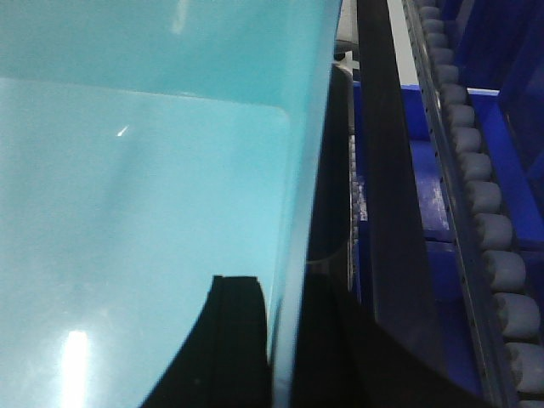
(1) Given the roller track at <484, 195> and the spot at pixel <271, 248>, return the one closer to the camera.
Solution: the spot at pixel <271, 248>
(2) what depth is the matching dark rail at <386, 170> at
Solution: 357 millimeters
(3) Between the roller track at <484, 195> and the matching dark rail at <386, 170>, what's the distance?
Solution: 101 millimeters
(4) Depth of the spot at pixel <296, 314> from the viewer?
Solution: 91 millimeters
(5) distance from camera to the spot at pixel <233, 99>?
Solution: 240 millimeters
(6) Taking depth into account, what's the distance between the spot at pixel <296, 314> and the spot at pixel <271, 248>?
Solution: 125 millimeters
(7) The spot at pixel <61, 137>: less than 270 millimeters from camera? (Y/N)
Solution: Y
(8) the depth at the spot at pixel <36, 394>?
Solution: 192 millimeters
